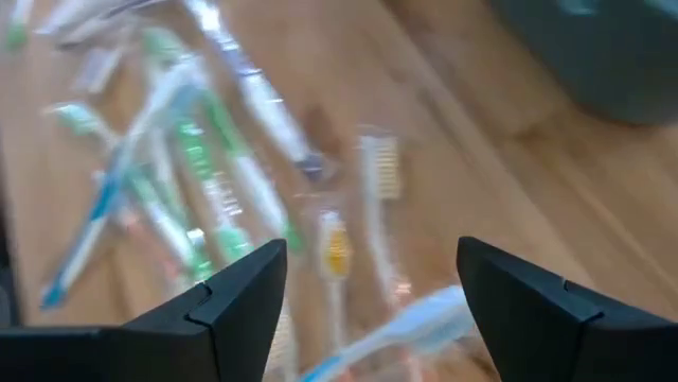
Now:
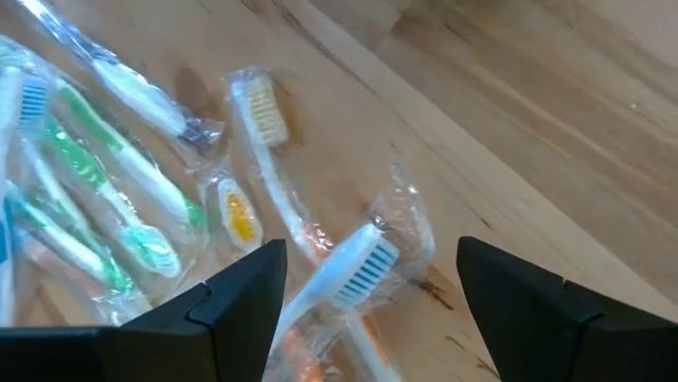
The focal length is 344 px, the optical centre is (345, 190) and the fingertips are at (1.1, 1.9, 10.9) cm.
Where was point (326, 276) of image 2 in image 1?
[404, 322]
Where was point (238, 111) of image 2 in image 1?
[362, 161]
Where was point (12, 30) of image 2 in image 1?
[182, 30]
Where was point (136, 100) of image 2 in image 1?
[268, 121]
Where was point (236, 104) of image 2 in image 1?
[361, 155]
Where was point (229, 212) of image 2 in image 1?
[327, 244]
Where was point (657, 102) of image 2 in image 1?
out of view
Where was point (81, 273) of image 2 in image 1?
[165, 251]
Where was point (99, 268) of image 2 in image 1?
[184, 253]
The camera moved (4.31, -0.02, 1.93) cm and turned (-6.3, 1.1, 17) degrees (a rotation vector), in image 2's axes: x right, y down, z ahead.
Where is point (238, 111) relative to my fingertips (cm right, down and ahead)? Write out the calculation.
In image 1: (362, 161)
Lens distortion: small
Corrected for the turn = (362, 161) rotated by (6.3, -1.1, -17) degrees = (341, 120)
Shift in x = 341 − 238 = 103 px
Pixels from centre = 341 − 345 = -4 px
Depth = (focal length × move right − pixels from centre × move ahead) / shift = (344 × 4.31 − (-4) × 1.93) / 103 = (1482.64 − (-7.72)) / 103 = 1490.36 / 103 = 14.5 cm
Right of the camera = (x − centre x) × depth / focal length = (238 − 345) × 14.5 / 344 = -4.5 cm
Down from the camera = (y − centre y) × depth / focal length = (111 − 190) × 14.5 / 344 = -3.3 cm
From the fingertips = (right, down, depth) − fingertips = (-4.5, -3.3, 14.5) − (1.1, 1.9, 10.9) = (-5.6, -5.2, 3.6) cm
Would closing now pinch that exact spot? no
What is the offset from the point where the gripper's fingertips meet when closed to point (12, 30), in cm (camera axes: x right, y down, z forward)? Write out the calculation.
In image 1: (182, 30)
Lens distortion: small
Corrected for the turn = (182, 30) rotated by (6.3, -1.1, -17) degrees = (117, 41)
Shift in x = 117 − 12 = 105 px
Pixels from centre = 117 − 345 = -228 px
Depth = (focal length × move right − pixels from centre × move ahead) / shift = (344 × 4.31 − (-228) × 1.93) / 105 = (1482.64 − (-440.04)) / 105 = 1922.68 / 105 = 18.3 cm
Right of the camera ≈ -17.9 cm
Down from the camera ≈ -8.6 cm
From the fingertips = (right, down, depth) − fingertips = (-17.9, -8.6, 18.3) − (1.1, 1.9, 10.9) = (-19.0, -10.5, 7.4) cm
Would closing now pinch that exact spot? no
